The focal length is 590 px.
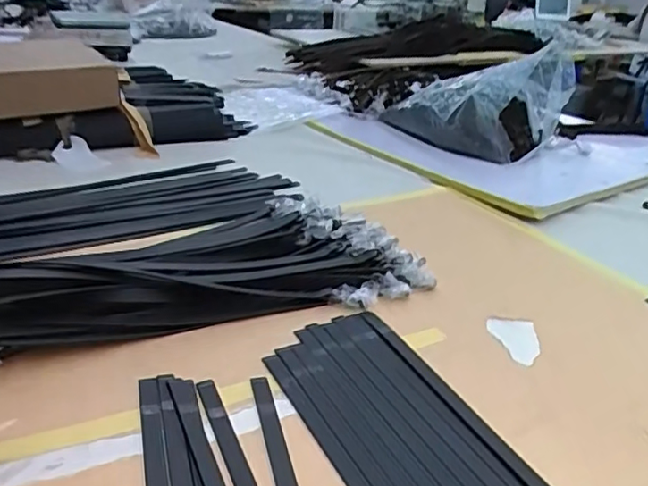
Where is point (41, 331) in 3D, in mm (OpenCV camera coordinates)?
(-263, 83, 550)

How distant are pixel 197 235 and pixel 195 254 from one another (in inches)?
5.00

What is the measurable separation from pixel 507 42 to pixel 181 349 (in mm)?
2242

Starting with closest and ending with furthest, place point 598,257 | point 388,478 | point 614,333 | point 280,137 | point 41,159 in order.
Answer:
point 388,478, point 614,333, point 598,257, point 41,159, point 280,137

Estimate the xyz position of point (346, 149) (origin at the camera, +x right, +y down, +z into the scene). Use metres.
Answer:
(0.047, -0.196, 1.239)

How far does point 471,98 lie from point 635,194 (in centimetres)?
35.8

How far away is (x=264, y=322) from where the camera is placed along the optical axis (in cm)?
64.2

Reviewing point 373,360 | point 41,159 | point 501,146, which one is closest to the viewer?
point 373,360

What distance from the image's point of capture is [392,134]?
1326 millimetres

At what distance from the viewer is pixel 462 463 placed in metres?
0.47

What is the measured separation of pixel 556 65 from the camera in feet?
4.29

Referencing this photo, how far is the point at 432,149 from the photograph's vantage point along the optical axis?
123.7cm

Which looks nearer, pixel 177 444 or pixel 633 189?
pixel 177 444

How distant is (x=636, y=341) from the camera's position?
648mm

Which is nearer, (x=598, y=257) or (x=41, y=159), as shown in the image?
(x=598, y=257)

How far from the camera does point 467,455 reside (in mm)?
474

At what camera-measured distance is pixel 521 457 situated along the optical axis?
1.583 ft

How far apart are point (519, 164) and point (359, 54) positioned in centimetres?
106.8

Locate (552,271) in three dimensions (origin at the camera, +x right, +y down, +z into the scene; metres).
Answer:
(0.322, 0.040, 0.831)

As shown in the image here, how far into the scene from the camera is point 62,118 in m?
1.08

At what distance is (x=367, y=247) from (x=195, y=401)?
32.5cm

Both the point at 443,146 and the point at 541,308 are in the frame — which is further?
the point at 443,146

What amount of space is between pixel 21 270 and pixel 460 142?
2.894ft
